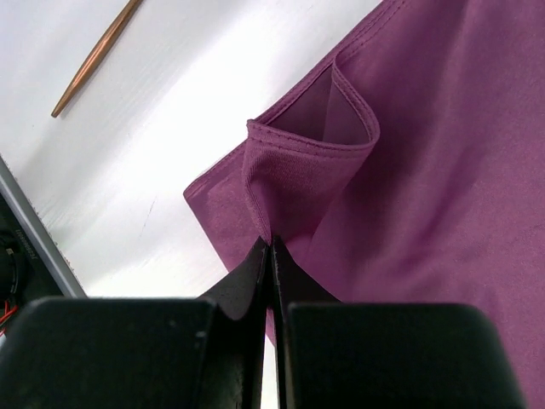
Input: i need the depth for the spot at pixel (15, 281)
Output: Around 11.1in.
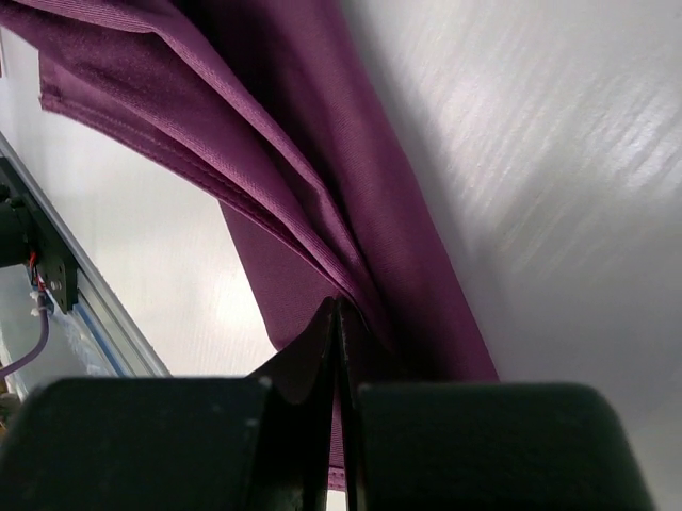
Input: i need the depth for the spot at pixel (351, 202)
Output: Around 5.0in.
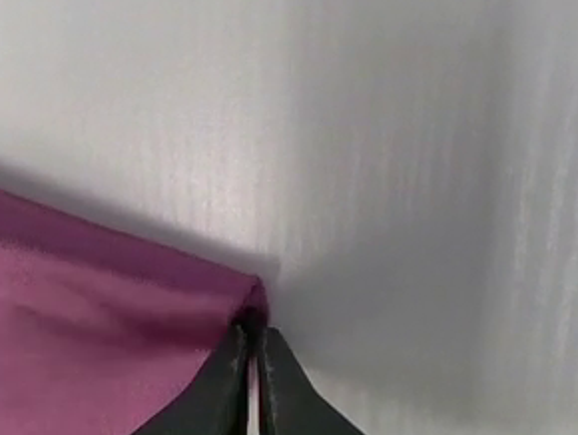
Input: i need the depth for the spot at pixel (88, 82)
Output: Around 6.2in.
